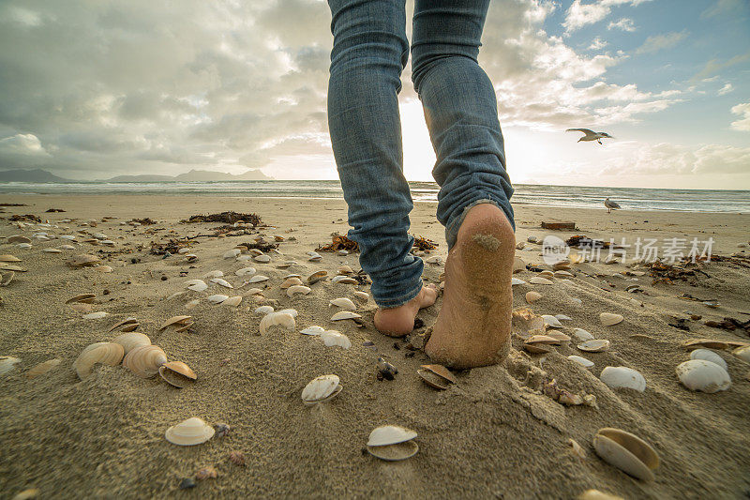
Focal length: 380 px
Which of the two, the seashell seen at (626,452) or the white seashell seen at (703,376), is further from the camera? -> the white seashell
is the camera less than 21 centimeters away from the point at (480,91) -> no
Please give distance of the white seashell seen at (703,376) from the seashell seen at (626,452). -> approx. 17.0 centimeters
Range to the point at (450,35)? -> approx. 46.1 centimeters
